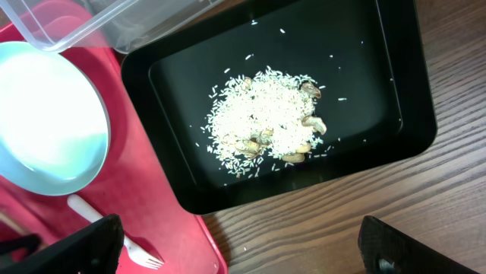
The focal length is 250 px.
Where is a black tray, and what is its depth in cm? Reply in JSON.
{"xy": [172, 69], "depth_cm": 27.3}
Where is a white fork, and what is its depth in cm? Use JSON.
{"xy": [139, 255], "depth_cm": 33.9}
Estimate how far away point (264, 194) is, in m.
0.279
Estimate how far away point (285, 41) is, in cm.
25.3
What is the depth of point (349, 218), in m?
0.302
